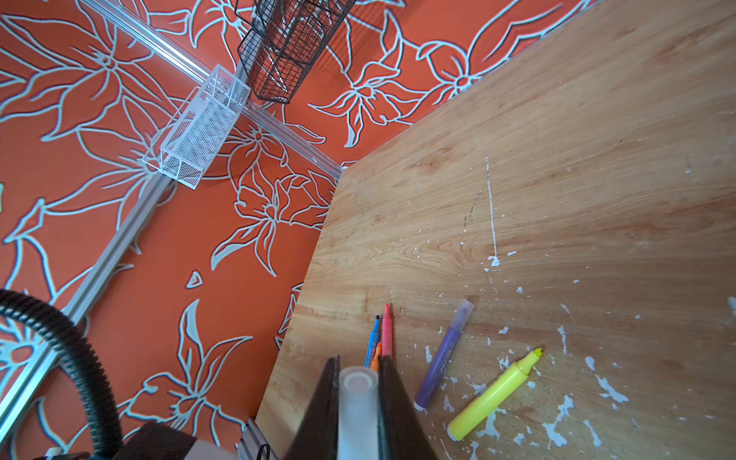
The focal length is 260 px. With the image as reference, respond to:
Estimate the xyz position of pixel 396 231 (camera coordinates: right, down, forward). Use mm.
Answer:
(73, 17, 507)

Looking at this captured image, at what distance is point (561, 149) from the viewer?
1.030 feet

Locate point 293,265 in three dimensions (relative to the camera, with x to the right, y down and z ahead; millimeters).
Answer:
(-202, 124, 796)

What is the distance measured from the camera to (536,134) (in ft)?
1.153

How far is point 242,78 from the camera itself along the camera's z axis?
0.674 metres

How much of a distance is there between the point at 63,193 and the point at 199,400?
50.9cm

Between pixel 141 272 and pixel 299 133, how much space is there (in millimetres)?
551

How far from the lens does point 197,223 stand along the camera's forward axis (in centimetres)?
66.6

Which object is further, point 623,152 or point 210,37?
point 210,37

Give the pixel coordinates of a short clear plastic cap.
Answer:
[357,401]

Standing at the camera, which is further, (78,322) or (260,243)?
(260,243)

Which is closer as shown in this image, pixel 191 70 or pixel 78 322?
pixel 78 322

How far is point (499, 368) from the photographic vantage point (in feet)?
0.865

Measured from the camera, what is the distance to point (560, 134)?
324mm

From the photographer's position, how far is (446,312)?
0.342 meters

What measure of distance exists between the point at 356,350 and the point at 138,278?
1.691 feet

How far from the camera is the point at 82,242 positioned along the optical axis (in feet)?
1.764

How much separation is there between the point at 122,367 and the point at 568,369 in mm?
761
